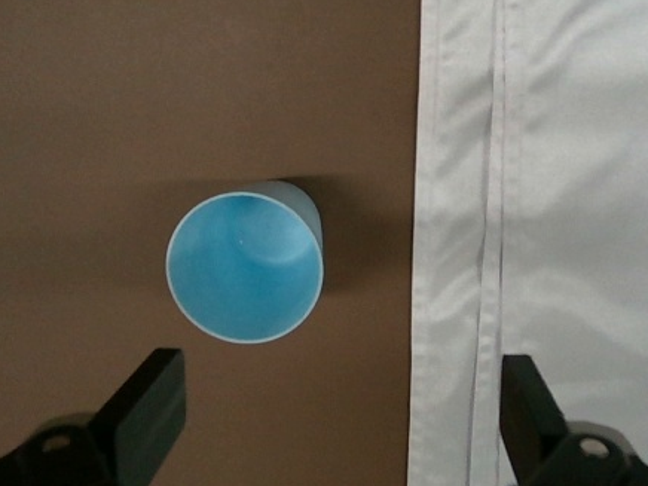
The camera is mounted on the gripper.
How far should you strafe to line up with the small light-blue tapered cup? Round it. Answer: left: 3 in
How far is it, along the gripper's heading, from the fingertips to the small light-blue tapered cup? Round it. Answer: roughly 7 in
